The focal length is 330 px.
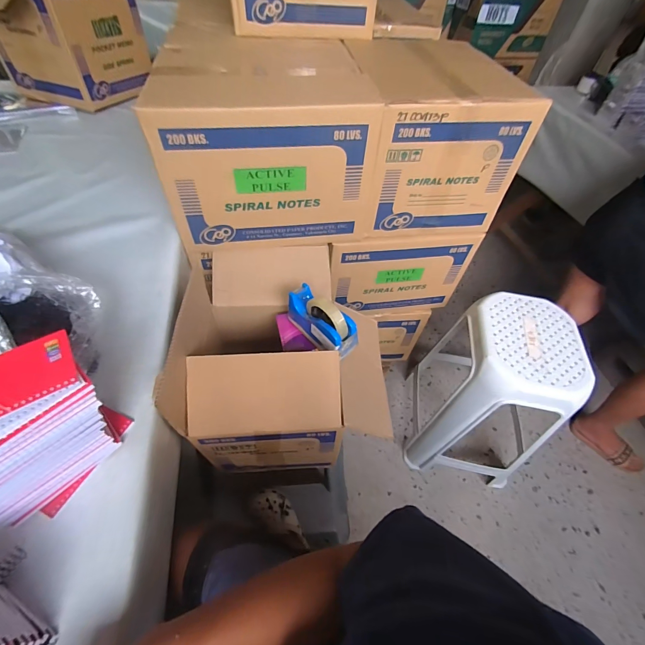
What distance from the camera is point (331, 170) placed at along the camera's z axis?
0.65 meters

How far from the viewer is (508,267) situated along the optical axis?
1.81m

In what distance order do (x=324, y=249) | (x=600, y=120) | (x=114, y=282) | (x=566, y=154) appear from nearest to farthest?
(x=114, y=282), (x=324, y=249), (x=600, y=120), (x=566, y=154)

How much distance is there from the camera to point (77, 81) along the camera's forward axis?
92.4 centimetres

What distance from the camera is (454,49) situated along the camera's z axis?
79.5cm

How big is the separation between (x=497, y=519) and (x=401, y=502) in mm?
318

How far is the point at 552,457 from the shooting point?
1.24 metres

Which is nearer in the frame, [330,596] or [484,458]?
[330,596]

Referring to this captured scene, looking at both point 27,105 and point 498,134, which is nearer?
point 498,134

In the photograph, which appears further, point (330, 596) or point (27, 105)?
point (27, 105)

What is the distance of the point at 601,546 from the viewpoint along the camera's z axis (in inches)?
42.25

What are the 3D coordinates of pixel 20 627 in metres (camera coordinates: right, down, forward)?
(-0.279, 0.282, 0.306)

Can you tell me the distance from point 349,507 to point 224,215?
1.00 meters

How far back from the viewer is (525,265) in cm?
167.5

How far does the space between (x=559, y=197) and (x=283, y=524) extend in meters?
1.66

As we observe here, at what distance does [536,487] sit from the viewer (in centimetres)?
118.0

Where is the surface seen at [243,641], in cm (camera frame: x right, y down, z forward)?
(-6.9, 28.0, 29.0)

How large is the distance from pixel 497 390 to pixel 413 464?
531 millimetres

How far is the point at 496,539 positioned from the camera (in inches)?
42.13

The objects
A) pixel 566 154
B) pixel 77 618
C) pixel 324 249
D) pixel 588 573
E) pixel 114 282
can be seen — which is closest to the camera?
pixel 77 618

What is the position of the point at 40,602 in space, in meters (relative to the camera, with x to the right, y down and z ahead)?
(-0.296, 0.295, 0.348)

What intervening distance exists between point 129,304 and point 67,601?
414mm

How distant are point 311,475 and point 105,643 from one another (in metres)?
0.71
